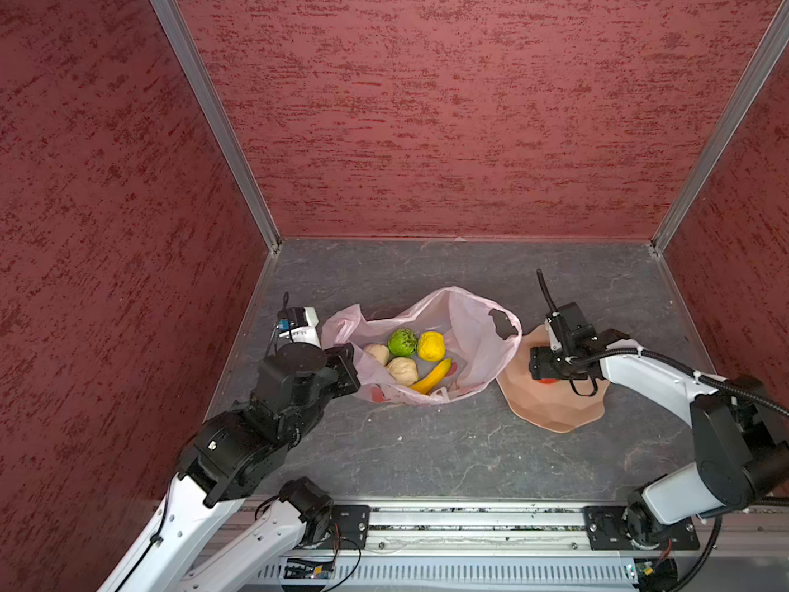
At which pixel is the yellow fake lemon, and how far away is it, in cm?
(431, 345), 94.5 cm
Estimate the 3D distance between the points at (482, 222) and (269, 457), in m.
0.906
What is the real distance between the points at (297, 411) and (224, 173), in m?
0.789
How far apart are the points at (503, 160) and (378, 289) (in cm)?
48.3
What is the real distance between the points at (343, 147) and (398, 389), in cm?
63.4
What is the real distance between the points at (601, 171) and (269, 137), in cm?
86.1
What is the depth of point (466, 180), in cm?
110.2
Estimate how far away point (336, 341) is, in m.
0.656
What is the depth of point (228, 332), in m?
1.040
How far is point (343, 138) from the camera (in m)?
1.004
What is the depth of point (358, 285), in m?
1.135
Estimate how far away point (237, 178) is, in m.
1.063
